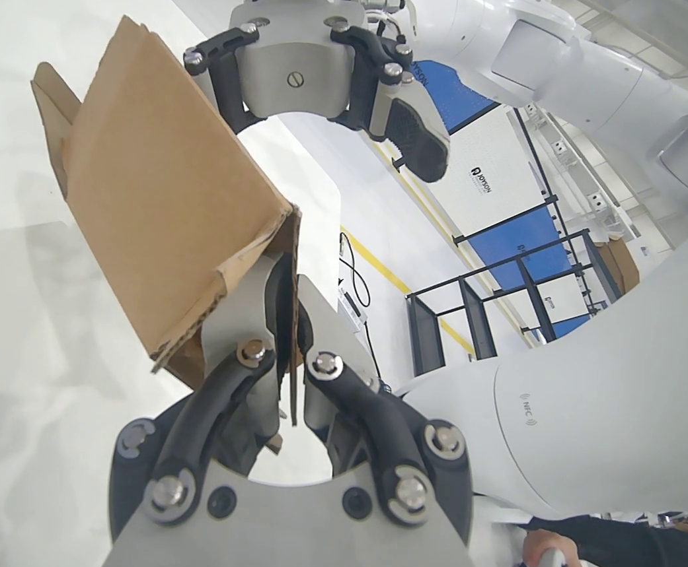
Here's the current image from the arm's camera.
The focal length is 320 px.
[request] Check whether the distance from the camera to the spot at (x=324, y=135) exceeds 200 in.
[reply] Nope.
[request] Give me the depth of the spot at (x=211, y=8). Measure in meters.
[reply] 1.68 m.
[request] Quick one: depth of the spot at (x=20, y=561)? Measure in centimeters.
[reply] 13 cm.
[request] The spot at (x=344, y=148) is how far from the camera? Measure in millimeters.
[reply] 2536 mm.
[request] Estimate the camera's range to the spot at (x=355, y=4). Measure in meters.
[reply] 0.16 m.
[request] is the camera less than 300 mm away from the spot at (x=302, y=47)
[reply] Yep.
